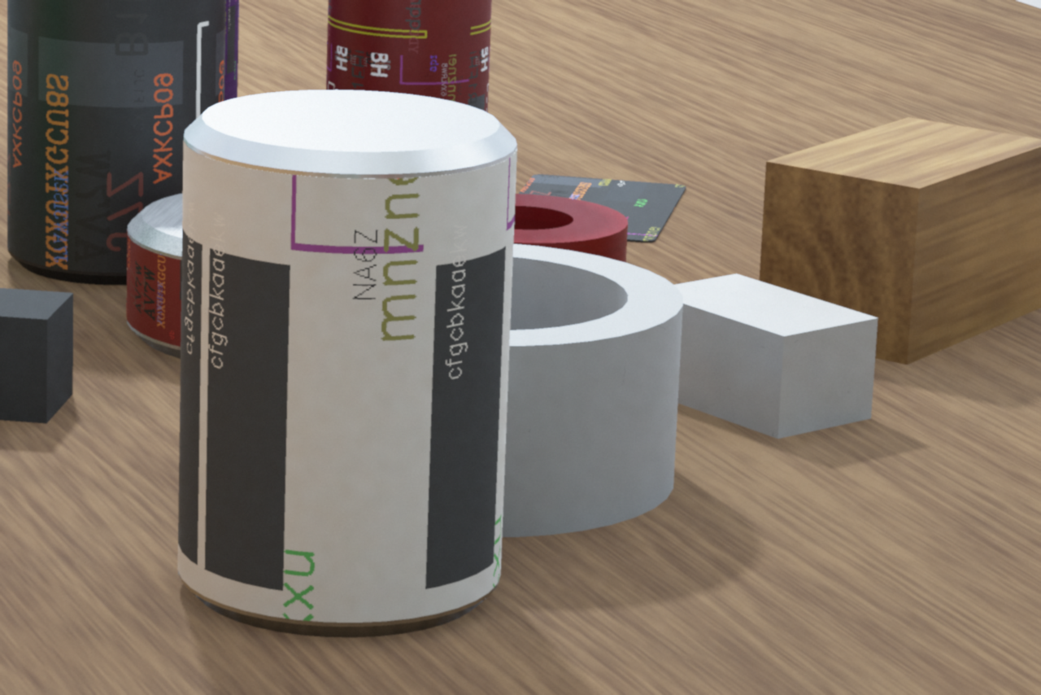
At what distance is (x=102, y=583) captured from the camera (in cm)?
81.5

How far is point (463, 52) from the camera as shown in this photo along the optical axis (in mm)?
1139

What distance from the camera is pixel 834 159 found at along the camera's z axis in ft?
3.419

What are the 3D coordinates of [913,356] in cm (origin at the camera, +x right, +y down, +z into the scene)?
(11.4, 0.3, 102.6)

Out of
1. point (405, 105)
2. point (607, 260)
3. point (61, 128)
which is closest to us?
point (405, 105)

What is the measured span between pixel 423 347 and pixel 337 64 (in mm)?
389

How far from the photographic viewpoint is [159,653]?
77.3 centimetres

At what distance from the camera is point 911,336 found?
1.022m

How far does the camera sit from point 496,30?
1.514 m

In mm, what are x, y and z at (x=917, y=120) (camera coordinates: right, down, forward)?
(123, -71, 1103)

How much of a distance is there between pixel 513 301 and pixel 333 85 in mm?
235

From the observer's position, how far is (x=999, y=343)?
1.051 m

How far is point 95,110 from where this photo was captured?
1057 mm

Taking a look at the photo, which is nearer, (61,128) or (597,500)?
(597,500)

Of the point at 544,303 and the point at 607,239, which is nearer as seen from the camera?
the point at 544,303

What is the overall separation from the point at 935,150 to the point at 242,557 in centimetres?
35.0

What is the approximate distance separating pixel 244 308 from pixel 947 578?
0.616ft
